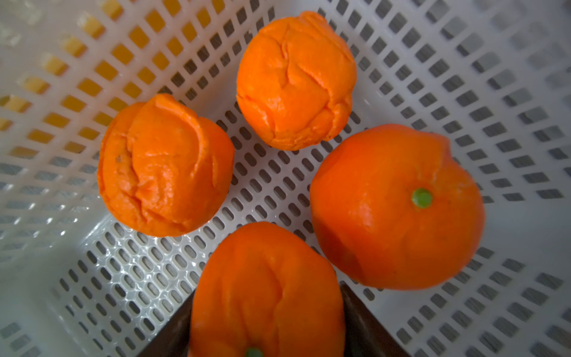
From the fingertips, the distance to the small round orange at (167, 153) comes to 8.0 centimeters.
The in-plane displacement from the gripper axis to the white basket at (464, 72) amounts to 9.2 centimeters right and 8.8 centimeters up.
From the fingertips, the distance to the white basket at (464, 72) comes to 13.6 centimeters.
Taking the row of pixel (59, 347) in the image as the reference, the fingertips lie above it.
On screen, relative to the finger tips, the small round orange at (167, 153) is higher.
